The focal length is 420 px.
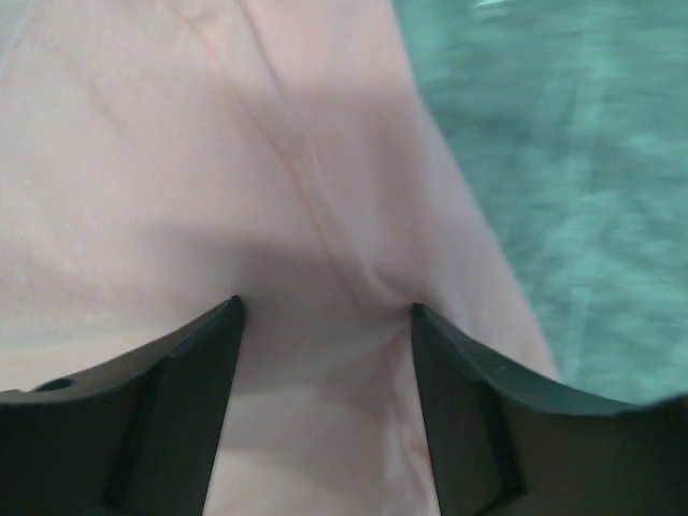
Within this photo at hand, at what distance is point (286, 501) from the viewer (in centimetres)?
16.8

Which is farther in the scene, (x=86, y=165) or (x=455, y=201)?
(x=455, y=201)

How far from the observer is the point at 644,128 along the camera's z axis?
17.1cm

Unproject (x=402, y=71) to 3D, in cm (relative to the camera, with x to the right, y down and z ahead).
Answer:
(2.1, -6.6, 14.7)

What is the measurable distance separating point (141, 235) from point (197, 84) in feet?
0.174

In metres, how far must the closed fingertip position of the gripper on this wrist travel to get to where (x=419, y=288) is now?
0.038

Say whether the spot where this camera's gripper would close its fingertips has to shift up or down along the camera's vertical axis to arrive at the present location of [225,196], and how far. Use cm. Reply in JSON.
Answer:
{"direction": "up", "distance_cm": 4.0}

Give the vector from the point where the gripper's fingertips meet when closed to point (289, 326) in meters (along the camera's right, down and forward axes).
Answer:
(-0.014, 0.006, 0.006)

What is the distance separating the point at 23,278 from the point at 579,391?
160mm

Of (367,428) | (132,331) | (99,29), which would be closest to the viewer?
(99,29)

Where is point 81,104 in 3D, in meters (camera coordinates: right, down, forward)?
(-0.082, -0.049, 0.130)

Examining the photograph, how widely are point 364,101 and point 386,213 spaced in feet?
0.131

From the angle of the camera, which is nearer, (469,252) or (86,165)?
(86,165)

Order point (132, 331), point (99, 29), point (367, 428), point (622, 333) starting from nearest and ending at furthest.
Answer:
point (99, 29) → point (132, 331) → point (367, 428) → point (622, 333)

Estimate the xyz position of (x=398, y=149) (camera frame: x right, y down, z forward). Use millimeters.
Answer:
(20, -40, 152)

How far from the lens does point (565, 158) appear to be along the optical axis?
167 mm

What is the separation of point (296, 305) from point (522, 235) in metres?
0.096

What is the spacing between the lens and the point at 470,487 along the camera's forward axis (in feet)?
0.267

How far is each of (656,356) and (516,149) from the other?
129 millimetres

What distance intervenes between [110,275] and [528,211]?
6.22 inches

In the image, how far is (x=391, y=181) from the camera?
15.3 centimetres

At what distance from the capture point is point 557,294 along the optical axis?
18.1 centimetres

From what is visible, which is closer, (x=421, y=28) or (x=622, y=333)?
(x=421, y=28)

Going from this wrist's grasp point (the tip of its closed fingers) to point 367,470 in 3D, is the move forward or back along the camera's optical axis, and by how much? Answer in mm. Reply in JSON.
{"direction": "forward", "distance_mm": 22}

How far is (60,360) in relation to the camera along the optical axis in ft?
0.476

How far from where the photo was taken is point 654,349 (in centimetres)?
20.0

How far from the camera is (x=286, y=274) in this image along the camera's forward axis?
5.97 inches
